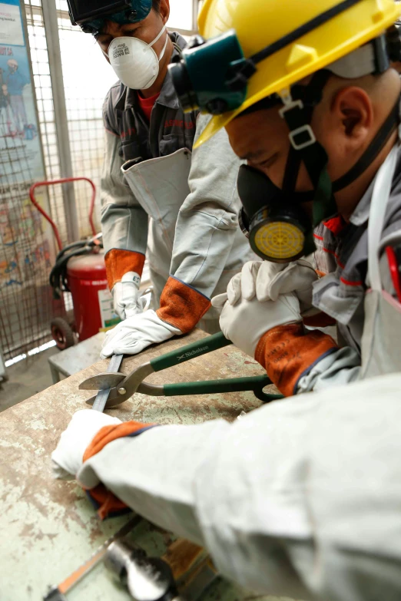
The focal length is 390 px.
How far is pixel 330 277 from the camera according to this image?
32.4 inches

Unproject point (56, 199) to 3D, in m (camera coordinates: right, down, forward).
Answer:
(-1.02, -0.71, 2.76)

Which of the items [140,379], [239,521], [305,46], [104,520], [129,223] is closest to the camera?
[239,521]

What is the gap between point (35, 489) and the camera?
0.82m

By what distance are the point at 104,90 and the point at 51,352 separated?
194cm

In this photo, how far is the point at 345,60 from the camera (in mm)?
647

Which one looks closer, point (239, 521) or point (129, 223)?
point (239, 521)

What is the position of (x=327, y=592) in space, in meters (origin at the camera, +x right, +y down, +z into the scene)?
(0.12, 0.27, 0.36)

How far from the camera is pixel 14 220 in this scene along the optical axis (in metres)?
2.49

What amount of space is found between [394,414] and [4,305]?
8.71 ft

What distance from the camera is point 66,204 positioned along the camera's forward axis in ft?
9.27

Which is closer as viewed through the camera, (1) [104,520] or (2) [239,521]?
(2) [239,521]

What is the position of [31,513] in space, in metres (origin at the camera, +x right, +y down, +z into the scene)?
(-0.33, 0.42, 0.76)

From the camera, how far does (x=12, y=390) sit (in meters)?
2.57

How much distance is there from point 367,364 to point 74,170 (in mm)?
2623

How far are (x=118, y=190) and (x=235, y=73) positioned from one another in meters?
1.16

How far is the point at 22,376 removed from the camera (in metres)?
2.70

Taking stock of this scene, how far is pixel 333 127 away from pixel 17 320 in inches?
101

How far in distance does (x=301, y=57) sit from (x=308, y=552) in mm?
680

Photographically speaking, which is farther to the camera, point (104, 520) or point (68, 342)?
point (68, 342)

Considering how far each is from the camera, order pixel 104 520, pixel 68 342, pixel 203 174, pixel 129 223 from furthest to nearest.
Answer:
pixel 68 342 > pixel 129 223 > pixel 203 174 > pixel 104 520

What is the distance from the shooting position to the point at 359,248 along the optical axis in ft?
2.24

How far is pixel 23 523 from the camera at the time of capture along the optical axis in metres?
0.75
